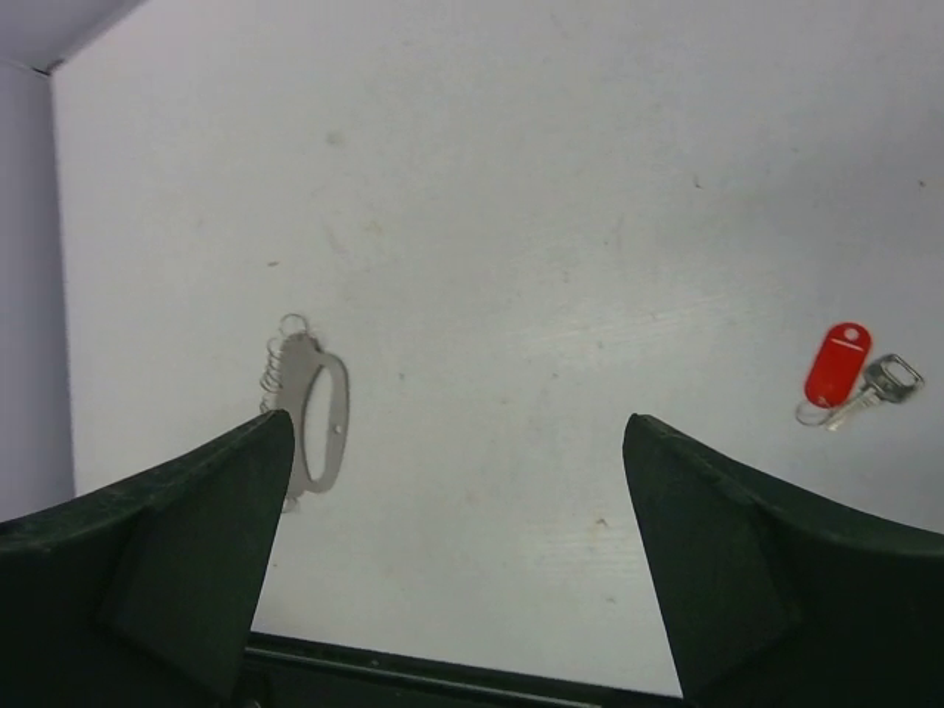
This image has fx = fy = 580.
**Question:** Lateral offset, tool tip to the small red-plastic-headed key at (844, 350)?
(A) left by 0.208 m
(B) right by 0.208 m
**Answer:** (B) right by 0.208 m

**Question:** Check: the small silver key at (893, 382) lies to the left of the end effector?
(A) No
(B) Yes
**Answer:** (A) No

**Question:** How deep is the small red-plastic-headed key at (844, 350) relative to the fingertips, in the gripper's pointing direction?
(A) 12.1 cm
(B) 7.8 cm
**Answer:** (A) 12.1 cm

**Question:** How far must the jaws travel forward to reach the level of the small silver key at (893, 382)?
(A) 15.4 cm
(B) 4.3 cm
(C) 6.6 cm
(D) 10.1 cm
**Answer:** (D) 10.1 cm

